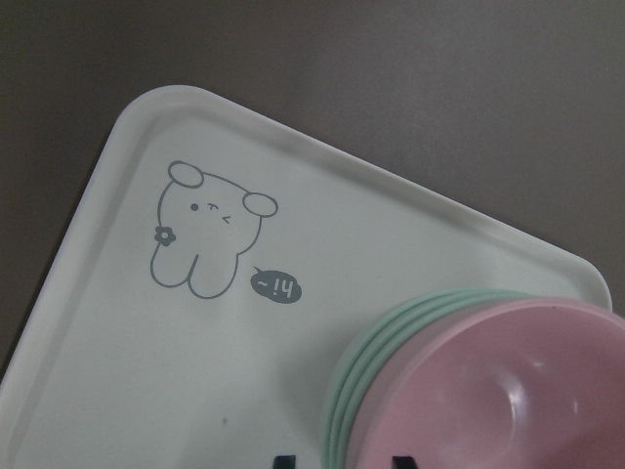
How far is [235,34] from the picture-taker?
0.248 meters

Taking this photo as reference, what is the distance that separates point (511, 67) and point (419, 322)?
182 millimetres

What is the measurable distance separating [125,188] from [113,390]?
9.9 centimetres

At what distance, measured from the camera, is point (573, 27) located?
0.303 metres

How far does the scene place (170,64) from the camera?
0.783ft

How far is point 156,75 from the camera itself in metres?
0.237

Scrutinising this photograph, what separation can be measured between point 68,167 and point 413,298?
7.67 inches

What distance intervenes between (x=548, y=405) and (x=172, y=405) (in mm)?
190

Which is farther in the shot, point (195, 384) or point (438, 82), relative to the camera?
point (438, 82)

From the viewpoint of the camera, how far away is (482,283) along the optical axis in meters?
0.273

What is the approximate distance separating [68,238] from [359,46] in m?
0.188

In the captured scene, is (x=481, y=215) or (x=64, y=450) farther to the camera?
(x=481, y=215)

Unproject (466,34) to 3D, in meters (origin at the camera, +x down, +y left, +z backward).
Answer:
(-0.126, -0.095, -0.282)

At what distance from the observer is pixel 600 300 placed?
0.286 m

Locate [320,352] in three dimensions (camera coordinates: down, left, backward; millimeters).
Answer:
(63, -4, -247)

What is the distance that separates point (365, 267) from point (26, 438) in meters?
0.186

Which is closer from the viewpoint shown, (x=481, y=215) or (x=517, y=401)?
(x=517, y=401)

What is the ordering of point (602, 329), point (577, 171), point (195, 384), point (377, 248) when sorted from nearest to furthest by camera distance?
point (602, 329), point (195, 384), point (377, 248), point (577, 171)

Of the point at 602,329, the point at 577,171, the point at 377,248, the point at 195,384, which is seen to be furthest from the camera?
the point at 577,171

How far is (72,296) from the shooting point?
0.217 metres

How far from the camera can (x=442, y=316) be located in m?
0.209

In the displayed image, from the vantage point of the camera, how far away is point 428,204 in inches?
10.42

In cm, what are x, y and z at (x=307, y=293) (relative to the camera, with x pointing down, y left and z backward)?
(3.1, 0.3, -24.7)
